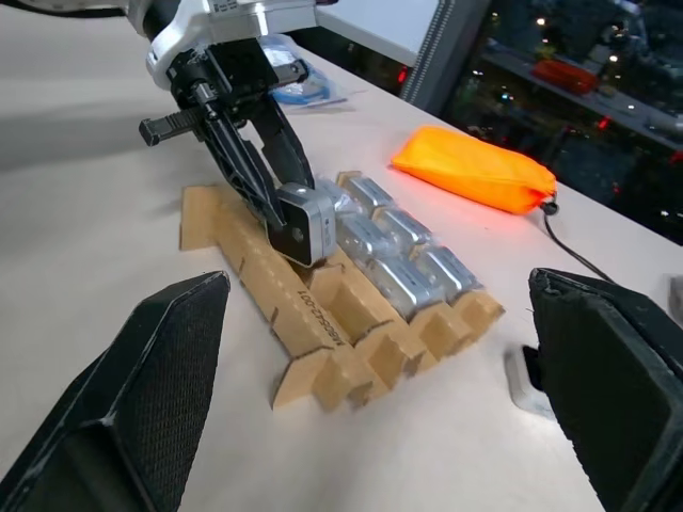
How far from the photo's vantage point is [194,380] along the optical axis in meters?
0.080

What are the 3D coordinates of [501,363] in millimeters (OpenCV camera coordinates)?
(120, 80, 306)

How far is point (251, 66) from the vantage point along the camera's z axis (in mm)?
249

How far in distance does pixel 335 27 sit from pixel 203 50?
717mm

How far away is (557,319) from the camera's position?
3.36 inches

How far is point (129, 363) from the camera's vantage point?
0.202ft

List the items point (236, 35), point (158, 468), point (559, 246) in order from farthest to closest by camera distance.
point (559, 246) → point (236, 35) → point (158, 468)

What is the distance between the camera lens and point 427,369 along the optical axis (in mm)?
280

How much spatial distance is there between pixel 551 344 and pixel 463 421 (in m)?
0.190

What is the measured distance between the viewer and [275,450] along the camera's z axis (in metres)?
0.208

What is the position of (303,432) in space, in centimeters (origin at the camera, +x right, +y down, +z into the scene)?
(-1.7, 9.4, 22.0)

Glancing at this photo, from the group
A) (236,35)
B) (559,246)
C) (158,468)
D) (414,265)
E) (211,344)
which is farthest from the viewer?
(559,246)

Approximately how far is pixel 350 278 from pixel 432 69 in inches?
27.99

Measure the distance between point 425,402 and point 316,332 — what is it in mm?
85

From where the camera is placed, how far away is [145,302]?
0.076 metres

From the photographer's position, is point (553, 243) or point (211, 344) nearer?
point (211, 344)

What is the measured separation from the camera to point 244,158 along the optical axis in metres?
0.239

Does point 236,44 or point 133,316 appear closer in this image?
point 133,316

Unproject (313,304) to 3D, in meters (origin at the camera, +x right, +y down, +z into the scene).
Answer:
(-0.014, 0.030, 0.247)

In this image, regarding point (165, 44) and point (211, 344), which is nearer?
point (211, 344)

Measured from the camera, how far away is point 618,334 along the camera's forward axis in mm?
66

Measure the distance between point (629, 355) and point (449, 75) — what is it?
0.940 metres

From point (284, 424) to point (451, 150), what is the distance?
373 millimetres
